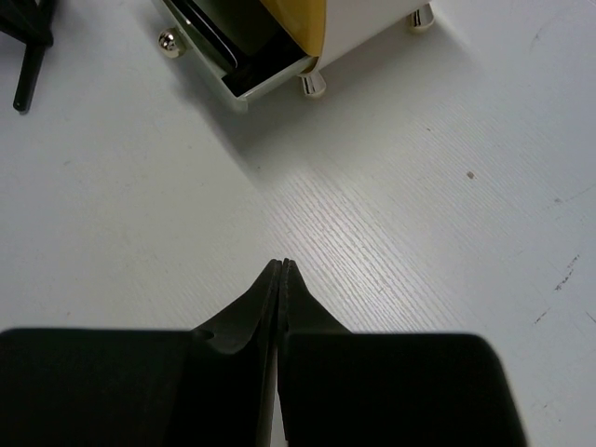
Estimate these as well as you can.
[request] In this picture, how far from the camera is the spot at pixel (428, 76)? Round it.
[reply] 35 centimetres
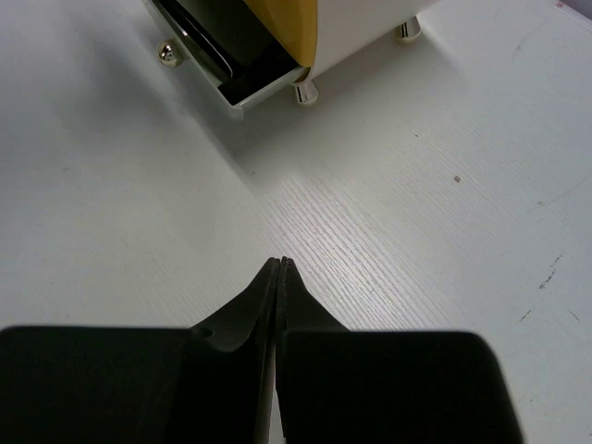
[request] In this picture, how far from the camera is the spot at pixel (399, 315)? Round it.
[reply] 30 centimetres
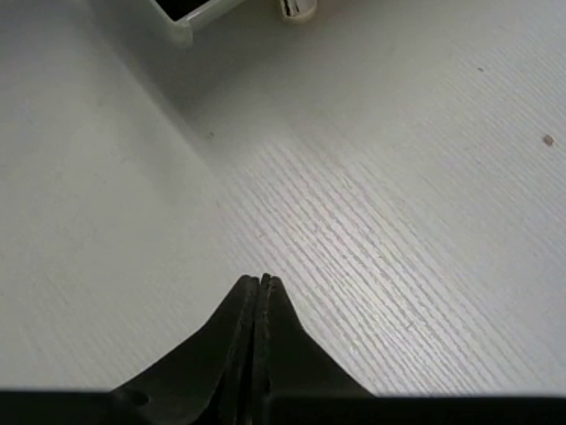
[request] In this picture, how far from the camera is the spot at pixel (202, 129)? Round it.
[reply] 34 centimetres
